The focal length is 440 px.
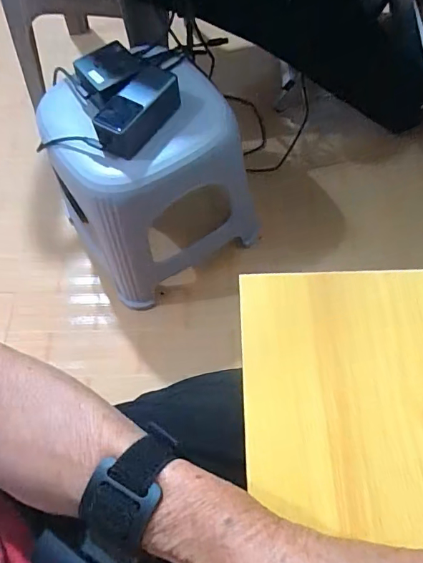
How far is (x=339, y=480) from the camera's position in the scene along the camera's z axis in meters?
0.242

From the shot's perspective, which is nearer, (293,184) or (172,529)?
(172,529)

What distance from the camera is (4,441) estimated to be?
228mm

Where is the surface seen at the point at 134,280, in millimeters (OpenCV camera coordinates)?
(-135, -3, 773)

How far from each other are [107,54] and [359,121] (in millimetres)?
567

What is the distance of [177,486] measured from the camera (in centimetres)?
20.6

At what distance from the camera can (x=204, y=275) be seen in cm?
83.7

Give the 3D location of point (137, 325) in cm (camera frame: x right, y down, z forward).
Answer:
(-13.7, 8.2, 80.6)

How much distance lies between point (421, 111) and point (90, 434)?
92.6cm

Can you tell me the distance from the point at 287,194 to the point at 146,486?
0.777 meters

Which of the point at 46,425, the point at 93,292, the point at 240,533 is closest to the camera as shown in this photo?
the point at 240,533

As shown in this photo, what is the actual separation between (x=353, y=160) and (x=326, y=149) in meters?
0.064

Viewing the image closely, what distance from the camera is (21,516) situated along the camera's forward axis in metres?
0.277

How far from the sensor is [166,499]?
0.664ft

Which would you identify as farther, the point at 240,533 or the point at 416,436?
the point at 416,436

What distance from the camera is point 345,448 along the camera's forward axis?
0.822 feet

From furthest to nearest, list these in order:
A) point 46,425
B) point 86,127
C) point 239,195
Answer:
point 239,195
point 86,127
point 46,425

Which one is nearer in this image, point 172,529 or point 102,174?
point 172,529

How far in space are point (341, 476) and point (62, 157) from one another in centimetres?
54.8

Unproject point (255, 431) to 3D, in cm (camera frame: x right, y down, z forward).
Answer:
(2.5, 8.7, 25.3)

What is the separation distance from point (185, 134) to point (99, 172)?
0.132m

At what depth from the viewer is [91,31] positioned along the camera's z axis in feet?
4.098

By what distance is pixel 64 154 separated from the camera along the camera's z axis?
0.613 meters
